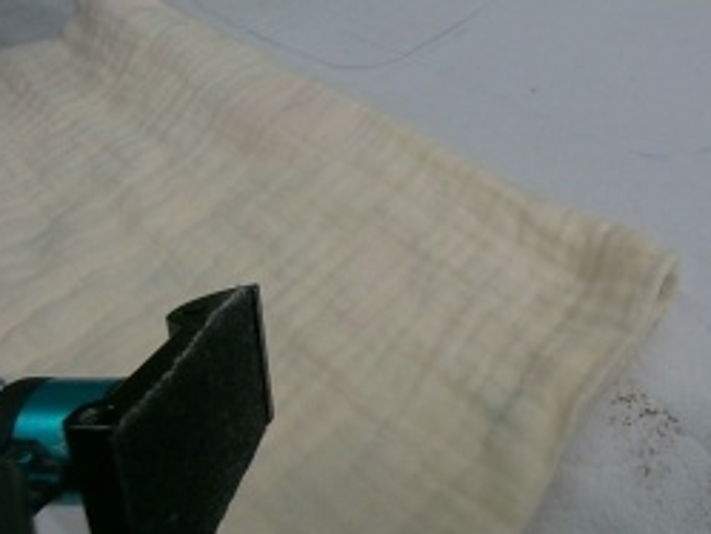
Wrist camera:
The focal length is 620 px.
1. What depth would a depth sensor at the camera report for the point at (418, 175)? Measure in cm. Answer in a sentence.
It's roughly 21.6 centimeters from the lens.
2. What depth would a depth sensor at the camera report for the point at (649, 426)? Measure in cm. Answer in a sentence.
It's roughly 14.1 centimeters from the lens.
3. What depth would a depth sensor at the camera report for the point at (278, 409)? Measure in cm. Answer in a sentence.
It's roughly 16.4 centimeters from the lens.
